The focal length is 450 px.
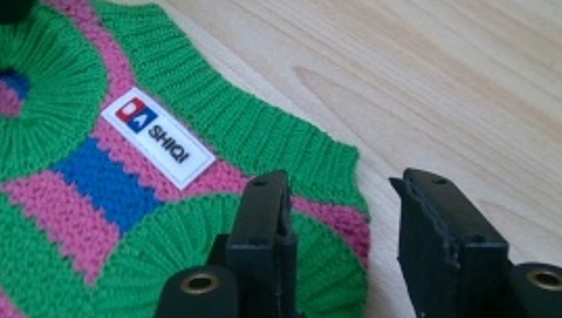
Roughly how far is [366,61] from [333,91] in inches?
0.69

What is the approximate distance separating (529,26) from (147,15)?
0.458ft

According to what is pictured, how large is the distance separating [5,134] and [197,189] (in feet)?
0.209

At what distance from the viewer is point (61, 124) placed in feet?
0.478

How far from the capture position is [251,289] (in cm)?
7.1

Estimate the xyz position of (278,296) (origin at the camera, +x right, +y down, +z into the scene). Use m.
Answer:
(0.000, 0.023, 0.074)

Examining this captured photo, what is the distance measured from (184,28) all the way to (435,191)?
0.394 feet

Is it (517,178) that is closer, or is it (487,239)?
(487,239)

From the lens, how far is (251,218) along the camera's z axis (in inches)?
3.10

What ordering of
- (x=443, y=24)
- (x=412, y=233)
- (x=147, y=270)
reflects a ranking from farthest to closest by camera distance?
(x=443, y=24) > (x=147, y=270) > (x=412, y=233)

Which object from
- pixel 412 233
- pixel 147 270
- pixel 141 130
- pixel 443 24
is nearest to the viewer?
pixel 412 233

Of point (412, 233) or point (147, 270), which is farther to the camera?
point (147, 270)

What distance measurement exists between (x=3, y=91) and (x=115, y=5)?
0.048 meters

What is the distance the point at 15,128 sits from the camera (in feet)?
0.477

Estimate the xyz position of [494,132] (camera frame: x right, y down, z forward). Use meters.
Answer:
(0.069, -0.008, 0.143)

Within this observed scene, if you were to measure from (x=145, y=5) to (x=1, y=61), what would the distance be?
0.170 ft

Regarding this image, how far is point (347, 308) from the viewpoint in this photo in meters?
0.117

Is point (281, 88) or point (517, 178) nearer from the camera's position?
point (517, 178)

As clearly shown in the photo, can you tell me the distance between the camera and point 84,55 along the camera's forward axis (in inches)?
6.18

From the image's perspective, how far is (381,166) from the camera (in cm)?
14.0

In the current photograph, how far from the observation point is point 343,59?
160mm

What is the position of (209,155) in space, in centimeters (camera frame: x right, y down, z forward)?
(-2.1, -0.1, 13.8)

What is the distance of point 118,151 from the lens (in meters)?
0.139
